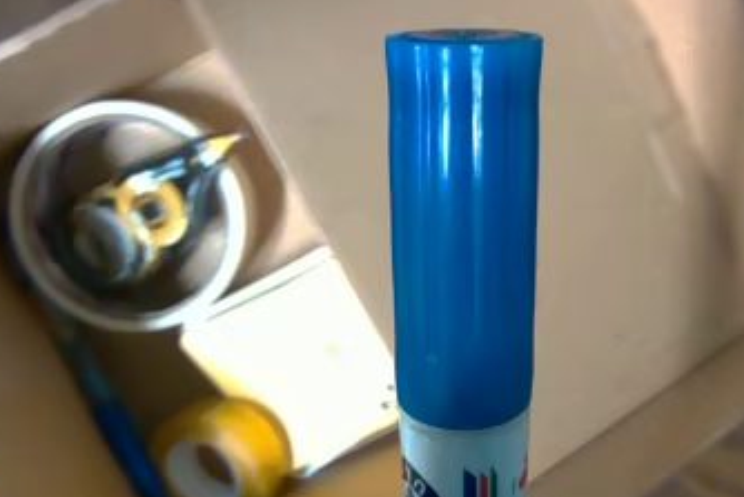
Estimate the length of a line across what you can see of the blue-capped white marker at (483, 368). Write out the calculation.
Physical span ≈ 1.4 cm
Edges: (397, 368), (531, 368)
Span in the image = 531 - 397 = 134 px
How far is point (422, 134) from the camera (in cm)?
6.7
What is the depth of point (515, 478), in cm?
8.0
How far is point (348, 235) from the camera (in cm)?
21.6
